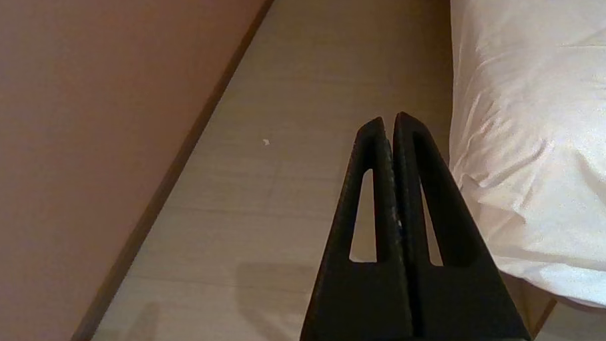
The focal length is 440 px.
<question>Who's closer to the camera, point column 25, row 269 or point column 548, row 111?
a: point column 548, row 111
b: point column 25, row 269</question>
<answer>a</answer>
<question>Okay, point column 185, row 209 versus point column 287, row 51: which one's closer to the camera?
a: point column 287, row 51
b: point column 185, row 209</question>
<answer>b</answer>
<question>I need to know: is point column 190, row 177 nearer the camera than point column 65, row 185 is?
a: Yes
b: No</question>
<answer>b</answer>
